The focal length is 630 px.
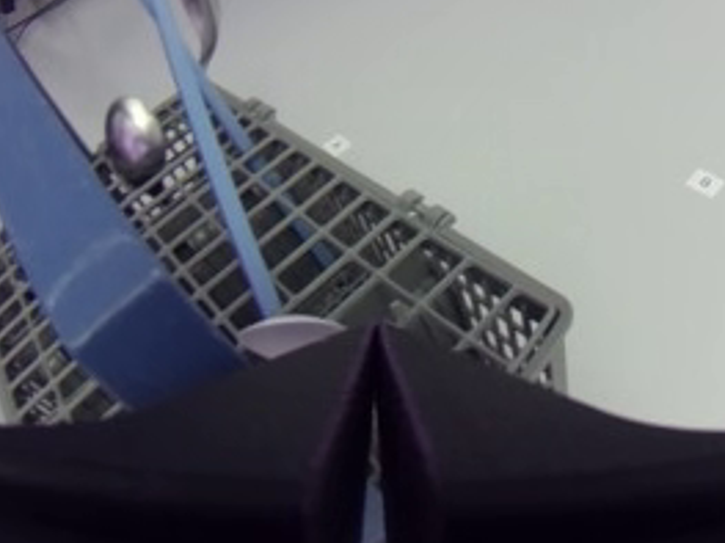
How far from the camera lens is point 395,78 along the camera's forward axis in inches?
17.34

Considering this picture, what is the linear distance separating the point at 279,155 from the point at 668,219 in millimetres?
198

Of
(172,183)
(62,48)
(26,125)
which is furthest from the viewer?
(62,48)

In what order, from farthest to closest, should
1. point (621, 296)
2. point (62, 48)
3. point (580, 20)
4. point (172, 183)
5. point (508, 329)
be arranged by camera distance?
point (62, 48) > point (580, 20) > point (621, 296) > point (172, 183) > point (508, 329)

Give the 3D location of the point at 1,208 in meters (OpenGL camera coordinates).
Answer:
(-0.055, 0.008, -0.085)

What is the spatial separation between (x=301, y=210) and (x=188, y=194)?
0.05 metres

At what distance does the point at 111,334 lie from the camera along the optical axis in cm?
7.1

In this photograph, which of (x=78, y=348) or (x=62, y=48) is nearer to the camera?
(x=78, y=348)

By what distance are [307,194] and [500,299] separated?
0.08 m

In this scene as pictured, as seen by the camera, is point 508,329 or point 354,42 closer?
point 508,329

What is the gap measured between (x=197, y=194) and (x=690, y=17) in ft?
1.19

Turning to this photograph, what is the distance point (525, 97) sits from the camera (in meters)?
0.38

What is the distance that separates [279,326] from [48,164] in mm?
64

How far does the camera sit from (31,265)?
76 millimetres

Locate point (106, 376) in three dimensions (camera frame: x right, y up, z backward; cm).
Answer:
(-3.2, -1.4, -7.3)

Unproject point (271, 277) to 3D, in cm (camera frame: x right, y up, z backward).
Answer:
(-2.7, -0.2, -18.4)

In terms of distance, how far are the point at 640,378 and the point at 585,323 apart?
39 mm

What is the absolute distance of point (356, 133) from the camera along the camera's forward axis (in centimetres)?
41.4

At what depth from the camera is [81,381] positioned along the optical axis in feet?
0.62

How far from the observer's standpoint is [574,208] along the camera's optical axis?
0.32 meters

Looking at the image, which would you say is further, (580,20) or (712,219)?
(580,20)

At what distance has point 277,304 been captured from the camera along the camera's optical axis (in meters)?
0.18

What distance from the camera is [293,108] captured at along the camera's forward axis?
0.46 m
